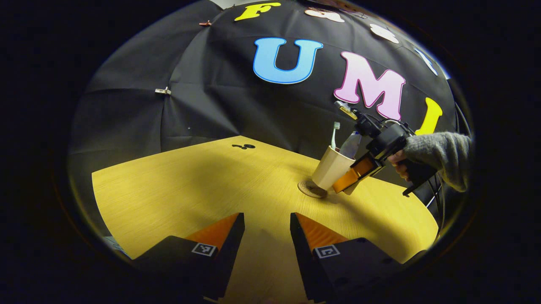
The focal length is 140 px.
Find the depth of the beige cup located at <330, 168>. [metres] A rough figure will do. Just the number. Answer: 0.29
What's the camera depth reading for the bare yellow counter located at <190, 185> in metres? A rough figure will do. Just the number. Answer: 0.25
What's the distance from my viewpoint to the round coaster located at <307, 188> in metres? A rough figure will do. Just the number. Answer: 0.36
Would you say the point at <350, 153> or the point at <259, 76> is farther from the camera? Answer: point at <259, 76>
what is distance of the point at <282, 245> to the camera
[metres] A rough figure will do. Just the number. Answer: 0.17
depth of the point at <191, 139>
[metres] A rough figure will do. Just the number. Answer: 0.64
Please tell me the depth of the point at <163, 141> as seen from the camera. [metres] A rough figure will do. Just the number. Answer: 0.53
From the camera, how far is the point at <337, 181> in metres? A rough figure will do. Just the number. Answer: 0.29
